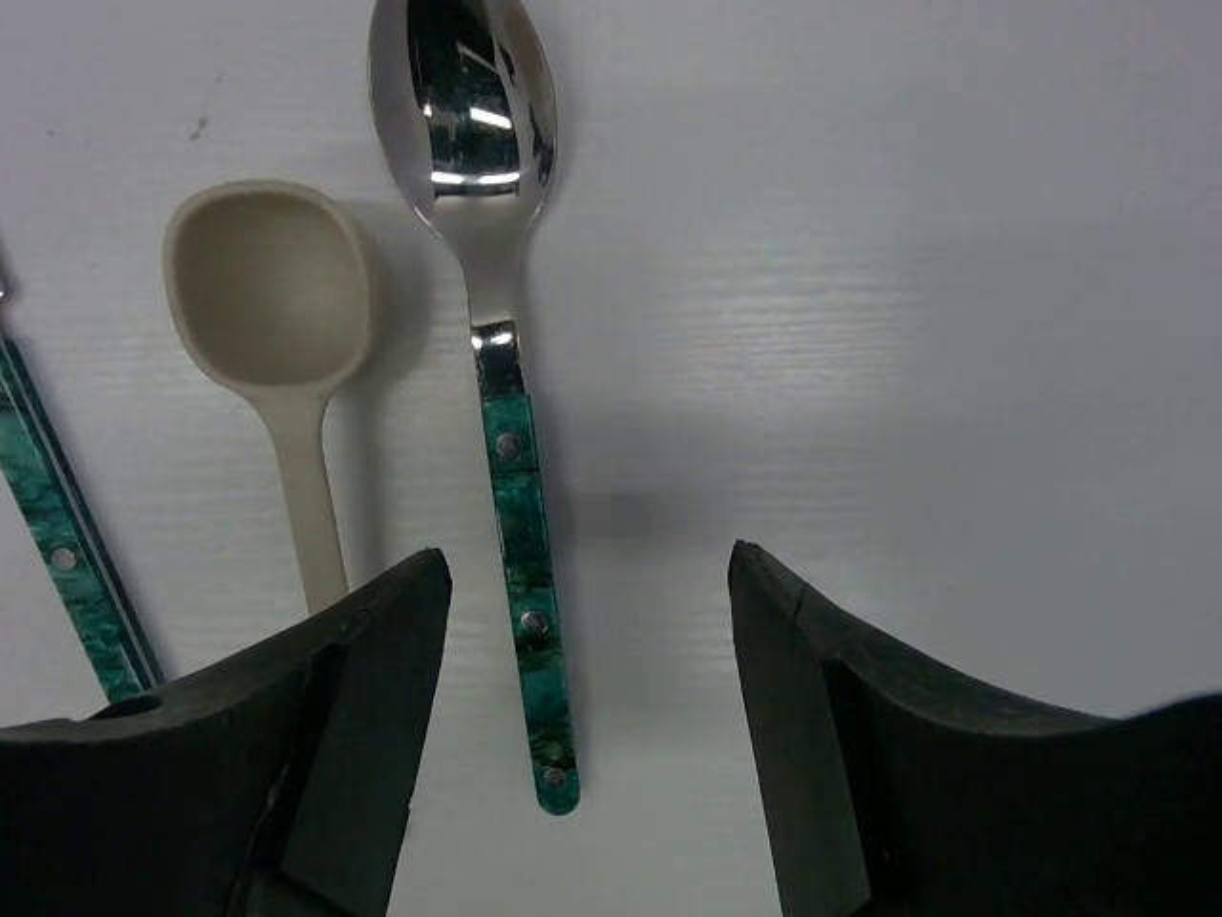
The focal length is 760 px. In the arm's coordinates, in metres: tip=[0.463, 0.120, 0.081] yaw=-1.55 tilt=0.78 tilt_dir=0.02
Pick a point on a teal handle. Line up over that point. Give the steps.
Teal handle: pixel (506, 480)
Going straight down, the gripper lands at: (596, 519)
Error right in the image ~ -0.022 m
Error up in the image ~ 0.012 m
Image right, in the arm's axes = (cos(yaw), sin(yaw)) = (cos(-1.55), sin(-1.55)) = (0.021, -1.000)
Image up, in the arm's axes = (-sin(yaw), cos(yaw)) = (1.000, 0.021)
Move = error right * image right + error up * image up = -0.022 * (0.021, -1.000) + 0.012 * (1.000, 0.021) = (0.012, 0.022) m
Target = tip + move = (0.463, 0.120) + (0.012, 0.022) = (0.475, 0.142) m
Length of the move = sqrt(0.012**2 + 0.022**2) = 0.025 m
Lined up before moving (within 0.02 m)? 0.025 >= 0.02, so no
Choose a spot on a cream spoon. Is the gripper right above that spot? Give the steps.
Cream spoon: pixel (270, 287)
Going straight down, the gripper lands at: (596, 519)
Error right in the image ~ -0.074 m
Error up in the image ~ 0.060 m
Image right, in the arm's axes = (cos(yaw), sin(yaw)) = (cos(-1.55), sin(-1.55)) = (0.021, -1.000)
Image up, in the arm's axes = (-sin(yaw), cos(yaw)) = (1.000, 0.021)
Move = error right * image right + error up * image up = -0.074 * (0.021, -1.000) + 0.060 * (1.000, 0.021) = (0.058, 0.075) m
Target = tip + move = (0.463, 0.120) + (0.058, 0.075) = (0.521, 0.195) m
Length of the move = sqrt(0.058**2 + 0.075**2) = 0.095 m
Lined up (within 0.02 m)? 0.095 >= 0.02, so no
